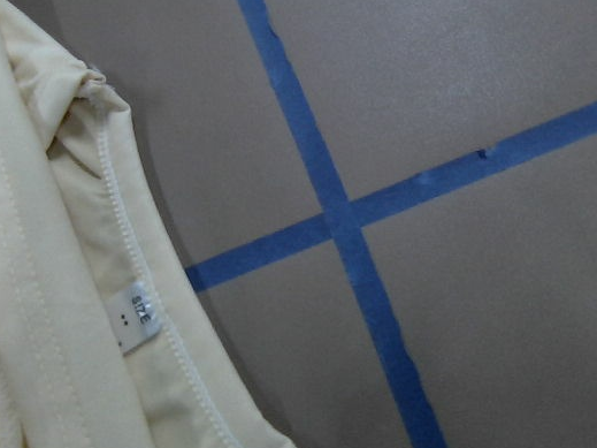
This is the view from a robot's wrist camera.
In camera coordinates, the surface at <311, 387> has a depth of 17.3 cm.
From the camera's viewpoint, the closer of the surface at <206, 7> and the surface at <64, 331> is the surface at <64, 331>.
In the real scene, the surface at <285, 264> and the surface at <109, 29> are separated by 12.9 cm, point to point.
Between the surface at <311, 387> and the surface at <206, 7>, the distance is 15.4 cm.
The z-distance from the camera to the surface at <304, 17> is 20.7 cm.
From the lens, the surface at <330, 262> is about 18.2 cm away.
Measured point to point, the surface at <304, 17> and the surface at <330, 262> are 9.7 cm apart.
